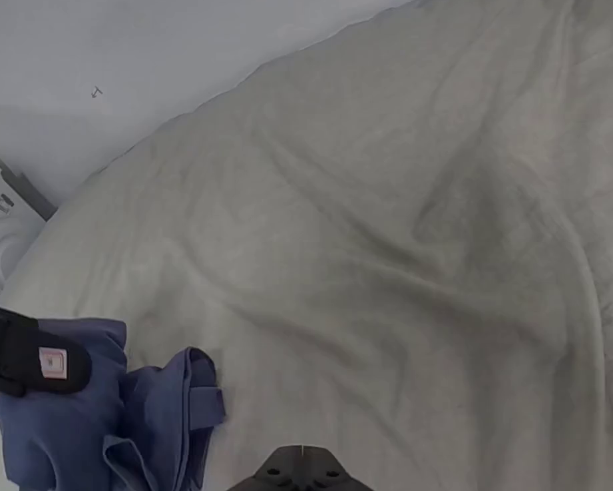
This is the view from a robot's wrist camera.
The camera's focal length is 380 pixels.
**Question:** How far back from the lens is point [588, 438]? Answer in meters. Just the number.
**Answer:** 0.125

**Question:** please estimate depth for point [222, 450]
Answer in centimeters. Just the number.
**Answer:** 22.4

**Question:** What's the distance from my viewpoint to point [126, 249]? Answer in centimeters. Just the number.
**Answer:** 54.4

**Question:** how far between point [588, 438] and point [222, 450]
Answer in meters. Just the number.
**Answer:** 0.217

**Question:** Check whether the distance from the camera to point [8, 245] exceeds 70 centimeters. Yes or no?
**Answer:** Yes.

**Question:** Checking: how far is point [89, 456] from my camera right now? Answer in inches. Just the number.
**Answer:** 7.6

